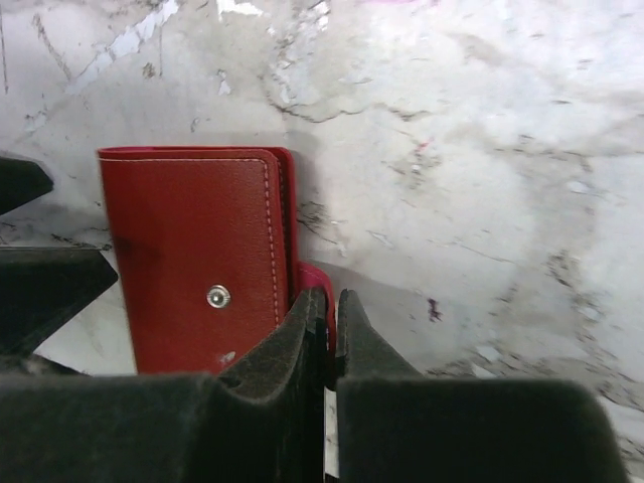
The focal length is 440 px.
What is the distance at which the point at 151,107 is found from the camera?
6.68 inches

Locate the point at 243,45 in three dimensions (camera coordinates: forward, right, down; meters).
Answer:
(0.154, -0.027, -0.068)

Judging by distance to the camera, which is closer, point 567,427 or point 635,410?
point 567,427

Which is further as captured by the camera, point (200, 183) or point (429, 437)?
point (200, 183)

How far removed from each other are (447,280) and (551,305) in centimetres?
3.7

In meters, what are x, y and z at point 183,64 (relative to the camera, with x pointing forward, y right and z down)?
(0.162, -0.050, -0.064)

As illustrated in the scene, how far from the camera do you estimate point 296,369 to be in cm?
8.0

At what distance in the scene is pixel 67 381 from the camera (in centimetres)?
3.5

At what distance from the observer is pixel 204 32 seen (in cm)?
15.6

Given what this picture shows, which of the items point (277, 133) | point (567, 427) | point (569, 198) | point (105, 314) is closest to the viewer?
point (567, 427)

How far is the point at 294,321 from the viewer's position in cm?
11.1

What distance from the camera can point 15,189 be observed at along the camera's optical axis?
18.2 centimetres

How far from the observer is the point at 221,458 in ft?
0.127

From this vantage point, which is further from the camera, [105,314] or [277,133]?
[105,314]

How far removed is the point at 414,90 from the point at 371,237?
2.09 inches

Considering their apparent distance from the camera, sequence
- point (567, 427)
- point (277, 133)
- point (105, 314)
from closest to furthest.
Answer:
point (567, 427)
point (277, 133)
point (105, 314)

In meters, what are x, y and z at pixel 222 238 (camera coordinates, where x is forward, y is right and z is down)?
(0.154, -0.034, -0.001)

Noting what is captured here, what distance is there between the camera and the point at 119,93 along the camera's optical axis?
0.172 metres

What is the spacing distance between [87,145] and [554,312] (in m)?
0.192

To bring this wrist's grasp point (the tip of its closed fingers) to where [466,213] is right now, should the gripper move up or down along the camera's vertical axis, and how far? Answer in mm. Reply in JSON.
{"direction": "up", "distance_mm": 29}

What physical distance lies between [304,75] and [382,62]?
27 millimetres

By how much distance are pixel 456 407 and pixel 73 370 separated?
0.775 feet

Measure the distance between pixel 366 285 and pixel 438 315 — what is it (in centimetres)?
2.9

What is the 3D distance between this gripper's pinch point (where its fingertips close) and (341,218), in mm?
31

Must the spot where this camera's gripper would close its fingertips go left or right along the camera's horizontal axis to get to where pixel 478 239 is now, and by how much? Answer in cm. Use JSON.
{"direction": "right", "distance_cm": 5.0}

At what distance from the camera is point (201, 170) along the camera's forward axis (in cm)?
14.9

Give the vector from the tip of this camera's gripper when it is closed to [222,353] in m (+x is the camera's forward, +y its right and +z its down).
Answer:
(0.021, -0.042, 0.023)
